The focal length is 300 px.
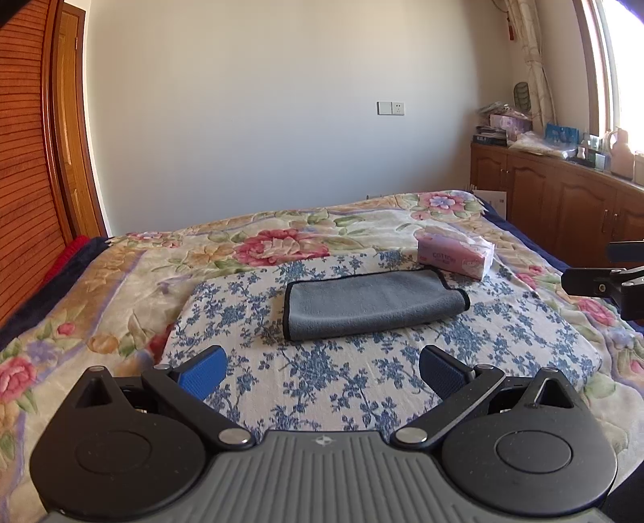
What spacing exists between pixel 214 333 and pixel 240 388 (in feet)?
0.482

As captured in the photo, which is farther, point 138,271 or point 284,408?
point 138,271

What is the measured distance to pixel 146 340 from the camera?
49.8 cm

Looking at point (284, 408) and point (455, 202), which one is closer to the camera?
point (284, 408)

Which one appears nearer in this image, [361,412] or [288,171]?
[361,412]

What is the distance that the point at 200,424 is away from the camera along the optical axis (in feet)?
0.208

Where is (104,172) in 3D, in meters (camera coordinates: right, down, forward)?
(-1.481, -0.712, 1.517)

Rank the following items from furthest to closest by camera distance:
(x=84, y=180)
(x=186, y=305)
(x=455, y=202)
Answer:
(x=84, y=180), (x=455, y=202), (x=186, y=305)

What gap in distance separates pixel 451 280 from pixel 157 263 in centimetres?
78.8

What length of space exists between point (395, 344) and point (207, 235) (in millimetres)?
798

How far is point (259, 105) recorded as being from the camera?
152.2cm

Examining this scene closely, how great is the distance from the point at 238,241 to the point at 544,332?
0.848 m

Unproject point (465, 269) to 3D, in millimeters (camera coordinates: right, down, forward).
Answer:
(294, -19, 583)

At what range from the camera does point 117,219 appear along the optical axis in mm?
1690

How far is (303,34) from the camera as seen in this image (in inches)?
52.41

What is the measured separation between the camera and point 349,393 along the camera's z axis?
0.350 metres

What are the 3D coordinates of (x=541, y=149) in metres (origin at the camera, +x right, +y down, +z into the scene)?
(1.127, -0.673, 1.147)

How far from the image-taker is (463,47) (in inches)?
56.01

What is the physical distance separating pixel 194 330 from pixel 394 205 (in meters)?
0.852

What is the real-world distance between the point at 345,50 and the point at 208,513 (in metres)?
1.975

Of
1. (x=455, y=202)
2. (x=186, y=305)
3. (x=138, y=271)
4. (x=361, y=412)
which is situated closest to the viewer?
(x=361, y=412)

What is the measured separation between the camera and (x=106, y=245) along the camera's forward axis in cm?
83.2

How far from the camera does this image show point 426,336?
1.424 ft
